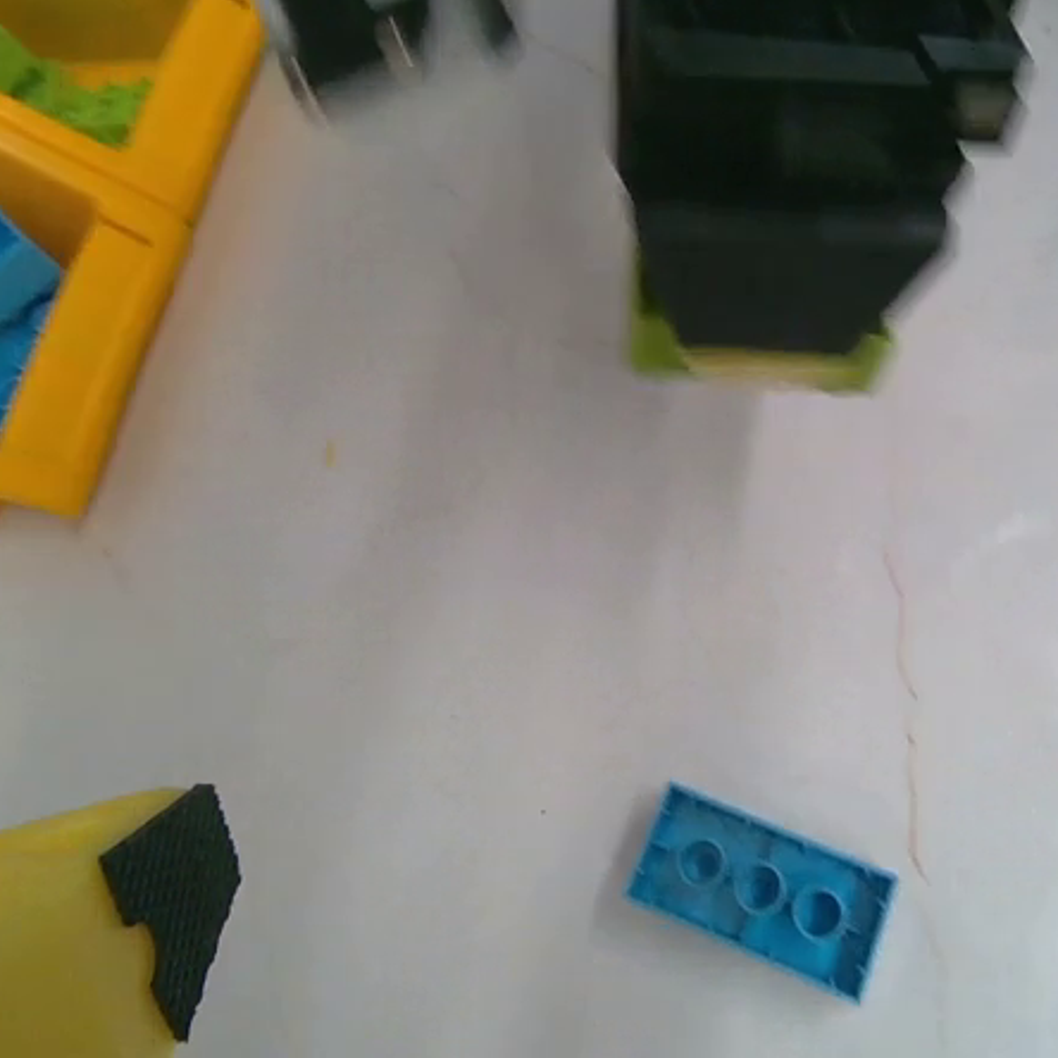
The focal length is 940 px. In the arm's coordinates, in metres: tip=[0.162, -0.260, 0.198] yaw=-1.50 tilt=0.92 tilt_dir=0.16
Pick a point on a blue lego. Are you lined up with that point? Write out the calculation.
Blue lego: at (756, 892)
Where the gripper would land if it went straight down: (764, 903)
Gap right in the picture: about -0.002 m
Gap up in the picture: about 0.003 m
Picture right, in the arm's axes = (cos(yaw), sin(yaw)) = (cos(-1.50), sin(-1.50)) = (0.071, -0.997)
Picture up, in the arm's axes = (-sin(yaw), cos(yaw)) = (0.997, 0.071)
Move = gap right * picture right + gap up * picture up = -0.002 * (0.071, -0.997) + 0.003 * (0.997, 0.071) = (0.003, 0.002) m
Target = tip + move = (0.162, -0.260) + (0.003, 0.002) = (0.165, -0.258) m
Length of the move = sqrt(0.003^2 + 0.002^2) = 0.004 m
Lined up (within 0.02 m)? 0.004 < 0.02, so yes
